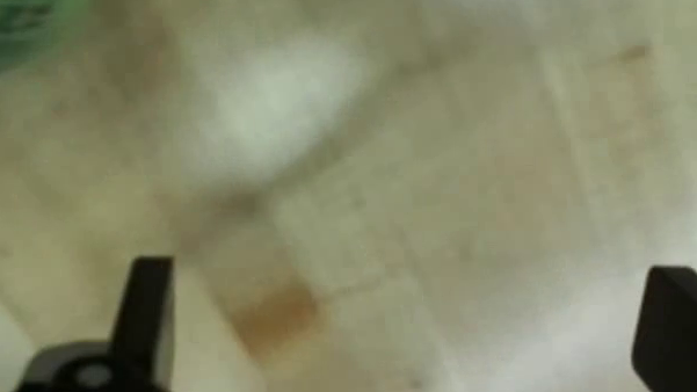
measured depth of point (312, 328) = 25.0 centimeters.
Euclidean distance point (15, 93) to point (287, 65) = 7.0 centimeters.
camera depth of point (638, 200) = 24.6 centimeters.
